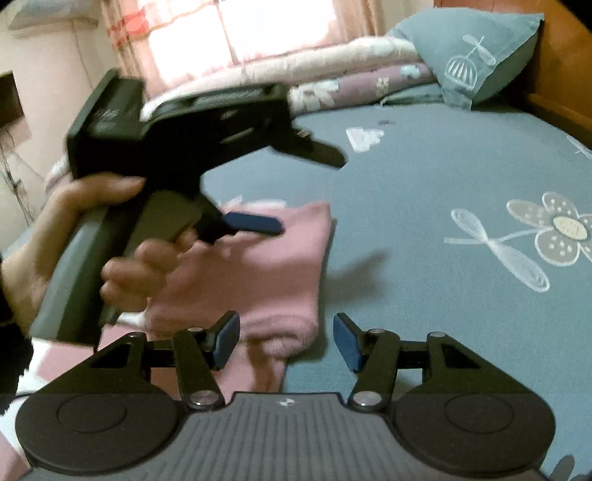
Give the depth of the point at x=278, y=109 relative to the camera. Roughly is fine.

14 cm

Please determine whether the point at x=477, y=133 is closer to the camera than the point at x=223, y=288.

no

the depth at the point at x=514, y=337? Roughly is fine.

13 cm

Calculate the distance from the point at x=333, y=43 to the point at x=514, y=337. Roughly is fine.

226 cm

